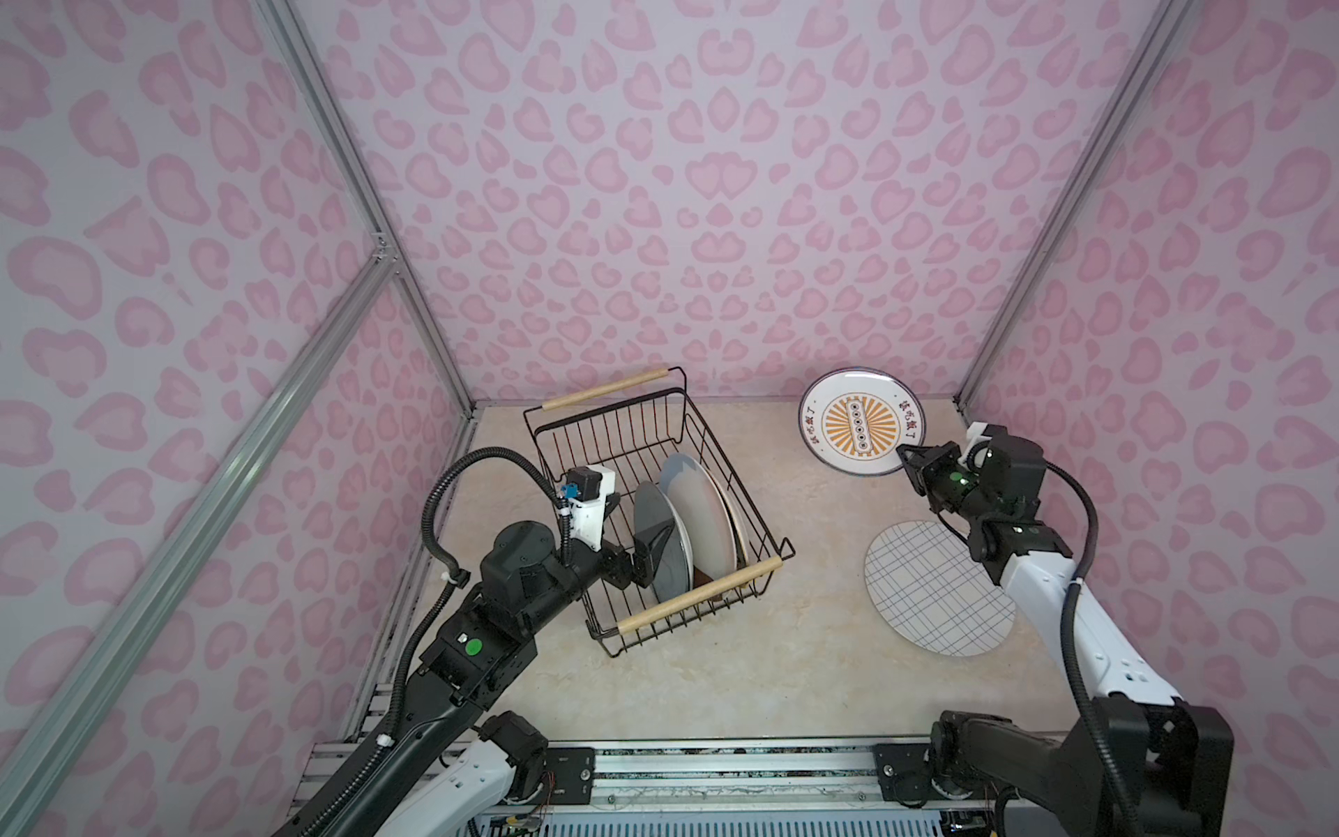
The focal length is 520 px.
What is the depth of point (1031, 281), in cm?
99.8
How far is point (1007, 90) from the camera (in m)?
0.789
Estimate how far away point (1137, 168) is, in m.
0.790
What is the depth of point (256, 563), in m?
0.675
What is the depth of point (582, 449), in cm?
105.7
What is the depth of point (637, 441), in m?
1.115
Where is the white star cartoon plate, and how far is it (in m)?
(739, 543), 0.784 m
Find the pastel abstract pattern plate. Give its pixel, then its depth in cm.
(703, 503), 81.4 cm
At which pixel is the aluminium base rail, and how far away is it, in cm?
(763, 775), 75.6 cm
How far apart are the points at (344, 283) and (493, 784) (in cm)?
77.5
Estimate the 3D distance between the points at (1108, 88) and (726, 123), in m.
0.575
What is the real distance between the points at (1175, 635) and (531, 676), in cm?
96.3
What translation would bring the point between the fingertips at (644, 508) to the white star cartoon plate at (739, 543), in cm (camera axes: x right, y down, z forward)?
13.4, 6.4, 10.5
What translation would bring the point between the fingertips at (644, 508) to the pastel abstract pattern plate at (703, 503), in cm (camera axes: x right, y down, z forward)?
8.0, 0.9, 13.4
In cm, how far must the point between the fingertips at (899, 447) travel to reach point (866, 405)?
9.0
